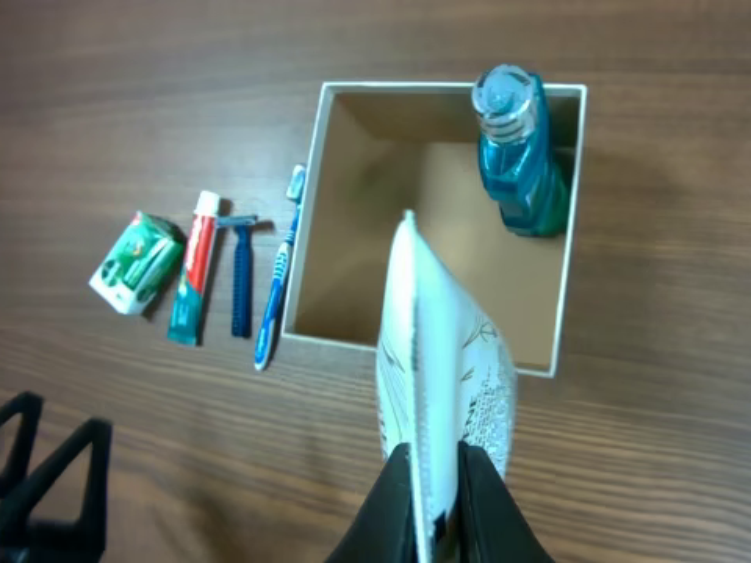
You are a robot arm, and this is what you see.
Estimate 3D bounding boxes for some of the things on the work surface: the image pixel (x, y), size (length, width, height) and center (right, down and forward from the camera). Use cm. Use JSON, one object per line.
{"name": "toothpaste tube", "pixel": [185, 322], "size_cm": [14.2, 2.9, 2.3], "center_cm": [-16.5, -1.2, 50.8]}

